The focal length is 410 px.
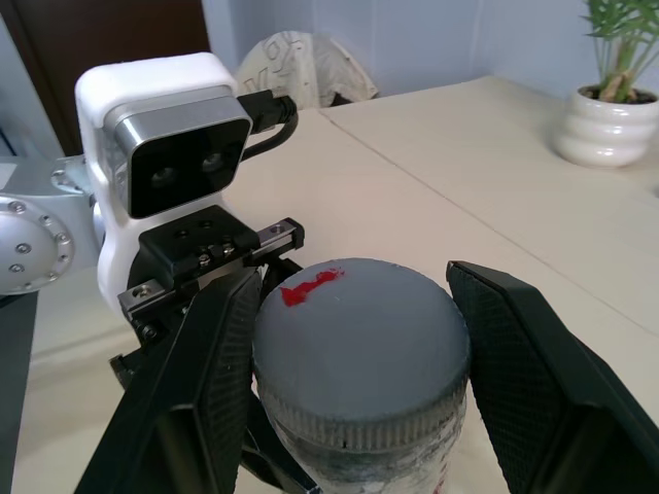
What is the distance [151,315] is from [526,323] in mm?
120

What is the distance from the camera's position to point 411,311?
0.293 ft

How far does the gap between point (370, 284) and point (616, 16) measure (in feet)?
1.73

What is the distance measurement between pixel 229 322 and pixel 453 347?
0.04 meters

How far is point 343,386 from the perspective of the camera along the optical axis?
0.250 ft

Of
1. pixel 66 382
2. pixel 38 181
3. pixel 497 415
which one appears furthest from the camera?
pixel 66 382

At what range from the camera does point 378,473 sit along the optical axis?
0.258ft

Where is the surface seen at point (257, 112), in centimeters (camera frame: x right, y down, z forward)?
(-2.4, -4.8, 15.0)

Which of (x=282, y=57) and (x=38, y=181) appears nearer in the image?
(x=38, y=181)

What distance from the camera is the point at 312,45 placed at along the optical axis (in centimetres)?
121.7

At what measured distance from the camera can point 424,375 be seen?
7.7 cm

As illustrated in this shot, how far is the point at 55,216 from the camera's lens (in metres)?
0.19

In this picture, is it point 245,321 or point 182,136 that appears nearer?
point 245,321

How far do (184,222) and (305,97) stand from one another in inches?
43.15

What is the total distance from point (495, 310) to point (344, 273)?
37 mm

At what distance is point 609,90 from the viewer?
47.1 centimetres

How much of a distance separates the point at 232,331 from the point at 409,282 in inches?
1.71

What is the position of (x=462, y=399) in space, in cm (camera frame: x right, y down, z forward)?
(2.9, 3.2, 8.3)

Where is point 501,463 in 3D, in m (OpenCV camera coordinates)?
(0.034, 0.042, 0.077)

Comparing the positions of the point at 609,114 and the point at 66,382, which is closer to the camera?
the point at 66,382

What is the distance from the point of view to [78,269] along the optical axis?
21.0 cm

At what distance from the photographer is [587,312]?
303mm

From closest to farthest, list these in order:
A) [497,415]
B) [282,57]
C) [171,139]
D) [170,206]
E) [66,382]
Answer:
[497,415] → [171,139] → [170,206] → [66,382] → [282,57]
